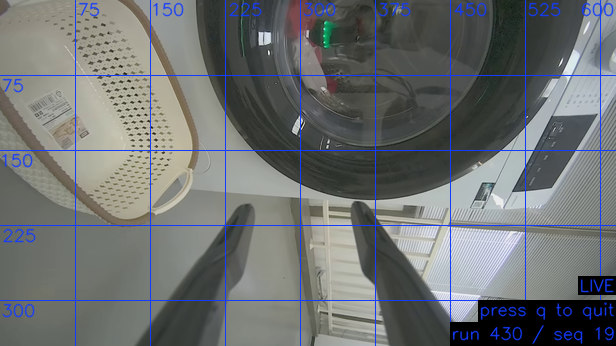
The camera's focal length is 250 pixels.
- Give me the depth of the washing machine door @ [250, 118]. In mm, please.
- Looks like 387 millimeters.
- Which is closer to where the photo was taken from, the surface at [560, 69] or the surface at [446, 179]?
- The surface at [560, 69] is closer.
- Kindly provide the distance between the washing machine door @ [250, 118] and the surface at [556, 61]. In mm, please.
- My estimate is 415 millimeters.
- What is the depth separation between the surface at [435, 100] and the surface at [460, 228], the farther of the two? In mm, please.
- Looks like 1169 millimeters.
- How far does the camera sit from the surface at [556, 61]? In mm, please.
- Roughly 273 millimeters from the viewpoint.
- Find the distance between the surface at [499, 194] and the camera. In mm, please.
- 449 millimeters from the camera.
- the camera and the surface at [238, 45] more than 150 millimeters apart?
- Yes.
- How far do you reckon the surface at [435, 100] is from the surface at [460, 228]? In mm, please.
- About 1483 millimeters.
